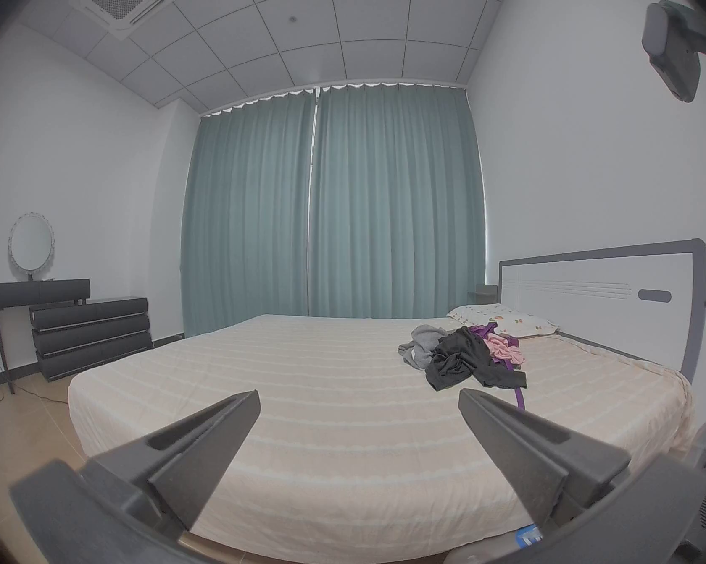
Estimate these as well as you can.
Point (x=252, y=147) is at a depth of 2.08 m.
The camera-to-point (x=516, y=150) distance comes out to 1.21 m.
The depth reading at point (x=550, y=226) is 0.98 m.
